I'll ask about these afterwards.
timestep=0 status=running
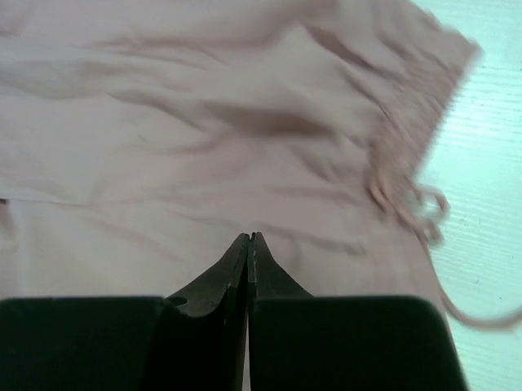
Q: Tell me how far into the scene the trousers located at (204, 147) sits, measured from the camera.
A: roughly 0.231 meters
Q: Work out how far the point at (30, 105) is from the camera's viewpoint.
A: roughly 0.254 meters
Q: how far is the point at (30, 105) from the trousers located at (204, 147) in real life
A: roughly 0.150 meters
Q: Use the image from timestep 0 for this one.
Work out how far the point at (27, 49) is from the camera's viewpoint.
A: roughly 0.248 meters
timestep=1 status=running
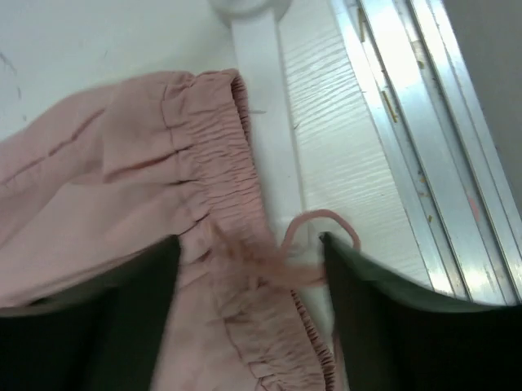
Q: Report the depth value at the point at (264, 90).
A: roughly 0.226 meters
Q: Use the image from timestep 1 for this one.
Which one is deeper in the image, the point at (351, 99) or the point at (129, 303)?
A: the point at (351, 99)
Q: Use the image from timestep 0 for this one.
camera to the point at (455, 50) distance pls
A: roughly 0.206 meters
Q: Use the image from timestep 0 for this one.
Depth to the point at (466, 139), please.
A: roughly 0.209 meters
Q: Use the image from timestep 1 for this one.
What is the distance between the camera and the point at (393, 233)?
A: roughly 0.226 meters
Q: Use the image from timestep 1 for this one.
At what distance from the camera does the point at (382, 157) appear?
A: roughly 0.222 meters
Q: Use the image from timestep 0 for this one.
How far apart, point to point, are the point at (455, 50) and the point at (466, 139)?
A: roughly 0.058 meters
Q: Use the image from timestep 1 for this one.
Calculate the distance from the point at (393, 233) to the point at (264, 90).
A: roughly 0.136 meters
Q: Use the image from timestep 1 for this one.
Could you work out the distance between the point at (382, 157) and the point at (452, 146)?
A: roughly 0.049 meters
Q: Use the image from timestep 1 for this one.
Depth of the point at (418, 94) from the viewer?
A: roughly 0.216 meters
